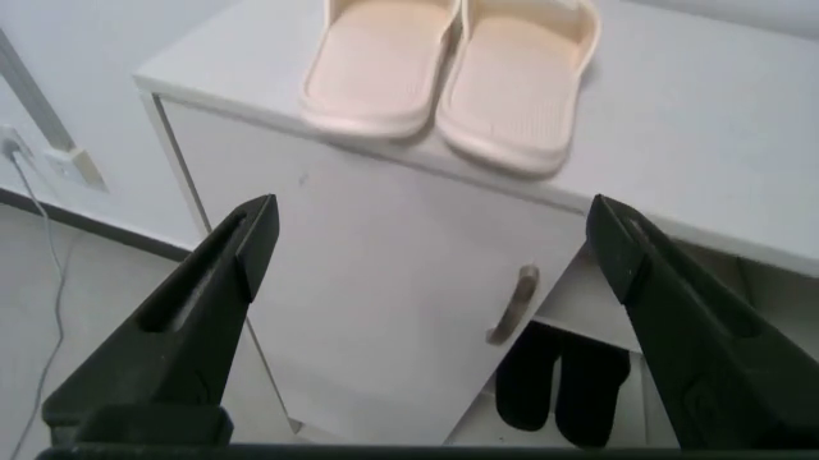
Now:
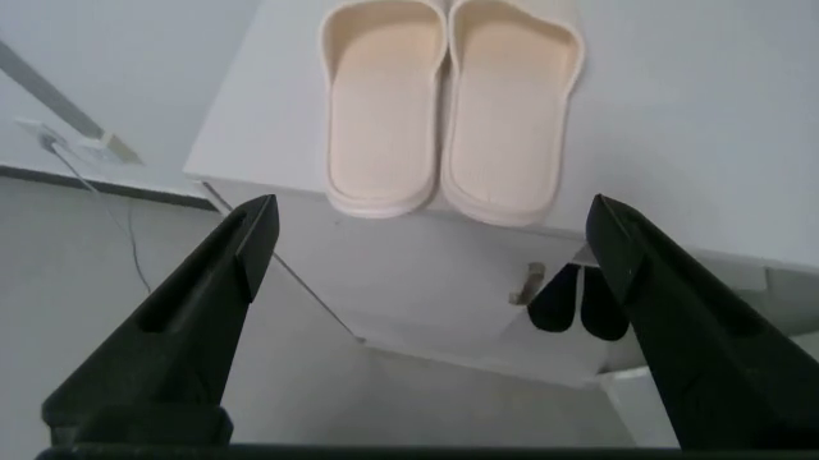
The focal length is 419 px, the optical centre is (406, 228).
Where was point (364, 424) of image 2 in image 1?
out of view
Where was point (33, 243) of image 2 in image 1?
out of view
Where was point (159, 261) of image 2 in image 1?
[87, 304]
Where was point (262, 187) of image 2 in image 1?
[223, 121]
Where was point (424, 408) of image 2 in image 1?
out of view
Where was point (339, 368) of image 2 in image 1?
out of view
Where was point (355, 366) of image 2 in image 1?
out of view
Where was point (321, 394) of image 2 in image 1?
out of view
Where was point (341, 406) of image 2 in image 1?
out of view
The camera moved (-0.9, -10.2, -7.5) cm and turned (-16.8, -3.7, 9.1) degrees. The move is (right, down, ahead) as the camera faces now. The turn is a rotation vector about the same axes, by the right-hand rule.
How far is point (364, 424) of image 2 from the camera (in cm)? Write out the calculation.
In image 1: out of view, so can't triangulate
Depth ~ 102.7 cm
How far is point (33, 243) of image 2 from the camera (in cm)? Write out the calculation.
In image 1: out of view, so can't triangulate
Depth ~ 128.4 cm
